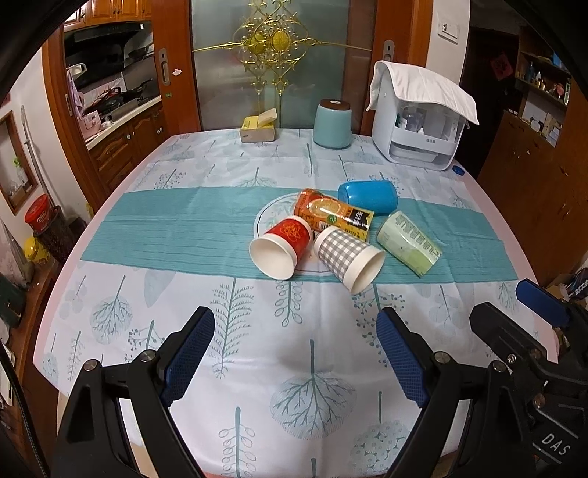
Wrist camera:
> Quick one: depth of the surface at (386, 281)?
13 inches
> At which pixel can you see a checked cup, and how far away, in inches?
(347, 257), 11 inches
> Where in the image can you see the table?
(221, 367)
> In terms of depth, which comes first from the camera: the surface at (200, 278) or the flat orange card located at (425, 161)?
Not in this picture
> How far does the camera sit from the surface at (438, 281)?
13 inches
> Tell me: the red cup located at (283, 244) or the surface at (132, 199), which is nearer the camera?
The red cup located at (283, 244)
